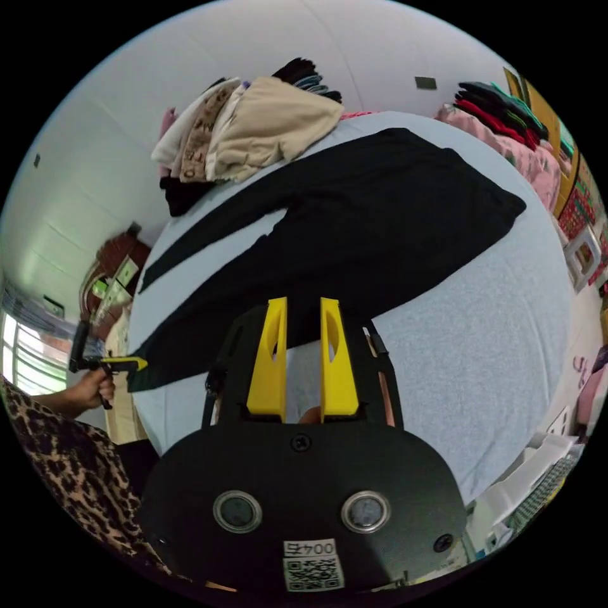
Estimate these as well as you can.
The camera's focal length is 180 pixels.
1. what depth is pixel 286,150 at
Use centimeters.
49.8
